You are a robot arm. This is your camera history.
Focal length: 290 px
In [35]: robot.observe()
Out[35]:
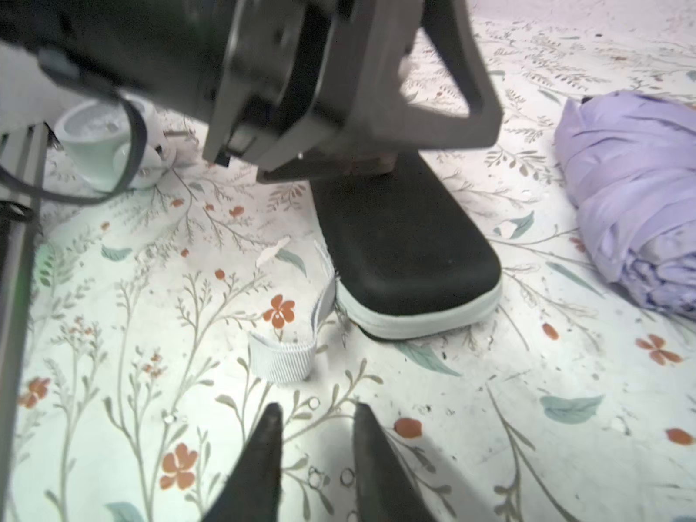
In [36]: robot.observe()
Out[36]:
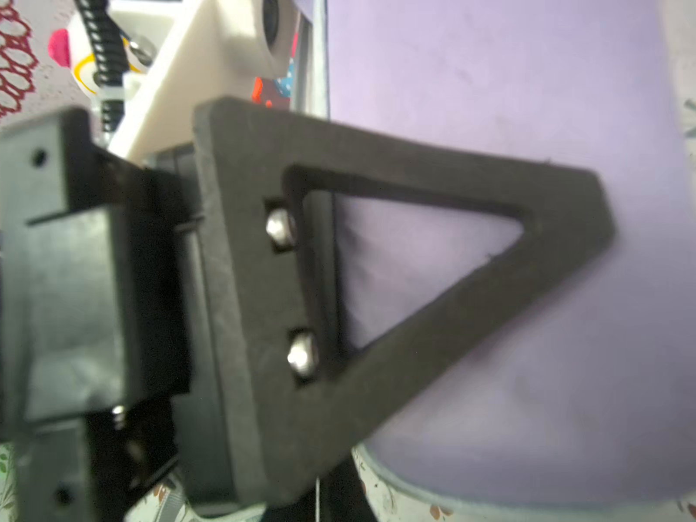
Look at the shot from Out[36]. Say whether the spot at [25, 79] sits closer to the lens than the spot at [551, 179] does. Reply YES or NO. NO
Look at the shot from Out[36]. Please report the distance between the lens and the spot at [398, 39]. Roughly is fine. Estimated at 78 millimetres.
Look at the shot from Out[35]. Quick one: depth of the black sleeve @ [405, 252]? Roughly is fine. 141 millimetres or so.
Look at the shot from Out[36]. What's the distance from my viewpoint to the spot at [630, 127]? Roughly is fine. 71 millimetres.
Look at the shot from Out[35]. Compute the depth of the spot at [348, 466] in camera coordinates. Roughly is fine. I'd say 118 millimetres.
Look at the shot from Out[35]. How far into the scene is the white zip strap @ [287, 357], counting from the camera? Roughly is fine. Close to 129 millimetres.
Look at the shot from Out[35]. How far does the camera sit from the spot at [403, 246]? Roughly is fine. About 143 millimetres.
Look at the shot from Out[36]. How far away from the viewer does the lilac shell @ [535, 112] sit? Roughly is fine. Close to 73 millimetres.
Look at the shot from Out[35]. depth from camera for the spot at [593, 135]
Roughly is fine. Close to 198 millimetres.
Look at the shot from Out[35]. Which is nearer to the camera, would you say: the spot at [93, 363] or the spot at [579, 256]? The spot at [93, 363].
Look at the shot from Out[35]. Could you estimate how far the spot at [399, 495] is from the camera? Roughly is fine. Roughly 63 millimetres from the viewpoint.
